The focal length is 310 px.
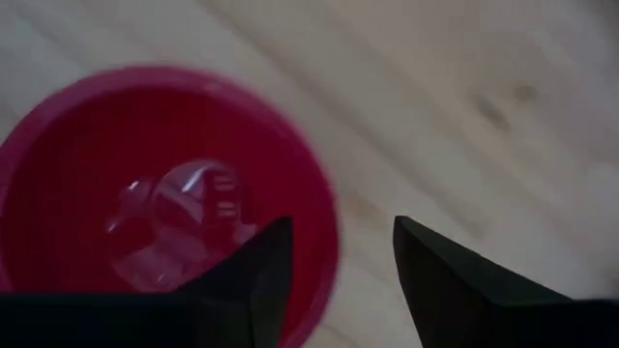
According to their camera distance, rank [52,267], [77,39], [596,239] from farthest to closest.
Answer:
[596,239] > [77,39] > [52,267]

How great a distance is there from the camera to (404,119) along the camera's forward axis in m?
0.161

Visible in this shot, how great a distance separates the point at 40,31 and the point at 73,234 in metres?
0.099

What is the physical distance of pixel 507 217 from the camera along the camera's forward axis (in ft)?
0.559

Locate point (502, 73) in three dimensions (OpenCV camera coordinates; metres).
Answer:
(0.099, -0.052, 0.161)

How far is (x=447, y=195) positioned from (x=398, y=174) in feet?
0.096

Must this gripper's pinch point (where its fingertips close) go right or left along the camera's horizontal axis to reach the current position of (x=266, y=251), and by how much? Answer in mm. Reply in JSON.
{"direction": "left", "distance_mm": 21}

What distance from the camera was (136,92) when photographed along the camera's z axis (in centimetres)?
11.2

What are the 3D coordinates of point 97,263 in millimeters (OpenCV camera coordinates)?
(-92, 38, 134)

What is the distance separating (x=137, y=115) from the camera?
12.0 cm

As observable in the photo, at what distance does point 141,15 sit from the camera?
0.149 m

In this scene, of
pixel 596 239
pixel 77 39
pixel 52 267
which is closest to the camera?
pixel 52 267

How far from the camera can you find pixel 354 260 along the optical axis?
169 millimetres

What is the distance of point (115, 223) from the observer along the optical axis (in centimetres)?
13.7

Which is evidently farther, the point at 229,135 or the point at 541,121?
the point at 541,121

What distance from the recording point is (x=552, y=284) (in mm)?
176

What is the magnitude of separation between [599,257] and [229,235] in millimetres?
203

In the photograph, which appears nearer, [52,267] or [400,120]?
[52,267]

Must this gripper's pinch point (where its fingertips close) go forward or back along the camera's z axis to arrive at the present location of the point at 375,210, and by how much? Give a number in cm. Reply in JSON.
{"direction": "forward", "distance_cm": 5.7}

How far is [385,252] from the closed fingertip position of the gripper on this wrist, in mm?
71

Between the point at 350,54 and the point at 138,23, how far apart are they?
10.4 centimetres

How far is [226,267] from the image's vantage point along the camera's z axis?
69mm

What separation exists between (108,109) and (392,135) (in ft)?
0.412

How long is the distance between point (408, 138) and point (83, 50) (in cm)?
16.6

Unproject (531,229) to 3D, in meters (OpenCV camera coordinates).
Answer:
(0.122, 0.030, 0.172)

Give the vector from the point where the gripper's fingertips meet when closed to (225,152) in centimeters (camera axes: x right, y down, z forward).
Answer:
(-4.7, -2.8, 2.5)

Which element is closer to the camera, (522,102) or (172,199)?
(172,199)
